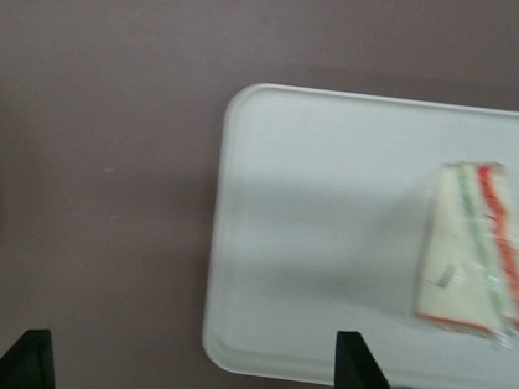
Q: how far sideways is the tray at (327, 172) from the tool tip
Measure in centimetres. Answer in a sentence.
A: Centering the tool tip on the tray at (327, 172) calls for a sideways translation of 9.5 cm right.
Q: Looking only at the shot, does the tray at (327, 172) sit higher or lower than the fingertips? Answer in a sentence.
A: The tray at (327, 172) is higher in the shot.
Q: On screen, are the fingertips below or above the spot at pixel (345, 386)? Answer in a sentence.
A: In the photo, the fingertips are above the spot at pixel (345, 386).
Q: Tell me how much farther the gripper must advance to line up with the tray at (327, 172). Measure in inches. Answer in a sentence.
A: Moving straight along its axis, the tool tip reaches the level of the tray at (327, 172) after 10.3 in.
